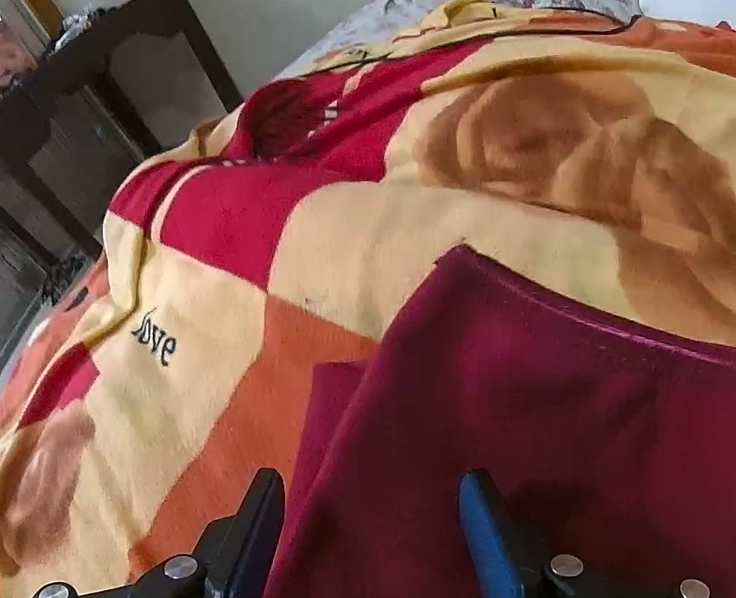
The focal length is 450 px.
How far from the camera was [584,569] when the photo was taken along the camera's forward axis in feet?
0.21

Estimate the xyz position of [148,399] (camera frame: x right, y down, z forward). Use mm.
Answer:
(-117, 50, 213)

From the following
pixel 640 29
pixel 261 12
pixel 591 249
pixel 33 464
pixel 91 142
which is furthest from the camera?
pixel 91 142

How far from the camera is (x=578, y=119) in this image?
7.99 inches

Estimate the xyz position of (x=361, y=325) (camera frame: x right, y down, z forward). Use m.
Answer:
(-0.002, 0.010, 0.173)

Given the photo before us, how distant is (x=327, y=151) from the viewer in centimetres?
29.1

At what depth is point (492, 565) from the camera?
7.6 centimetres

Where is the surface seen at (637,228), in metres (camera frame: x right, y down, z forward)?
(0.112, -0.033, 0.163)

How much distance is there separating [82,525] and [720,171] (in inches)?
15.18

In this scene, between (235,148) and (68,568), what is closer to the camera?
(68,568)

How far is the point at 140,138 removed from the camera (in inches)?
74.68

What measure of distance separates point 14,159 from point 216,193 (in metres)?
1.12

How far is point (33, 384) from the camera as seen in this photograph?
0.920ft

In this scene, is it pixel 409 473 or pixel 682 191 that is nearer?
pixel 409 473

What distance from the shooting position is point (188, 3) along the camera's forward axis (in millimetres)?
1214

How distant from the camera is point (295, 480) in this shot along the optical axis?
0.14 m

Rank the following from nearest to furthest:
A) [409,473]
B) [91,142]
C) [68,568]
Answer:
[409,473] → [68,568] → [91,142]

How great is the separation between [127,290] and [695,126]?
0.37 m

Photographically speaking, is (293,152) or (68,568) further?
(293,152)

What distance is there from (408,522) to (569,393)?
5.8 cm

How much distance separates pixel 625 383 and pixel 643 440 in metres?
0.02

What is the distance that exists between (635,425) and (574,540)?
37 mm

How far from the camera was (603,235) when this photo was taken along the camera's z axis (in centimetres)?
15.3
